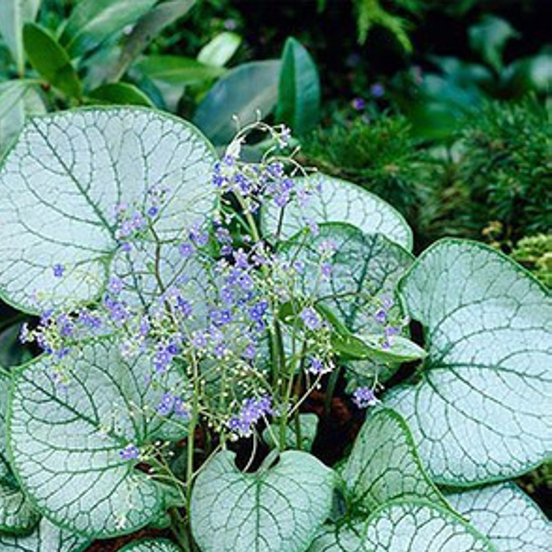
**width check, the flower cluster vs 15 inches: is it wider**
no

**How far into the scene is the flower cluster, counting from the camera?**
It's roughly 31.1 inches from the lens.

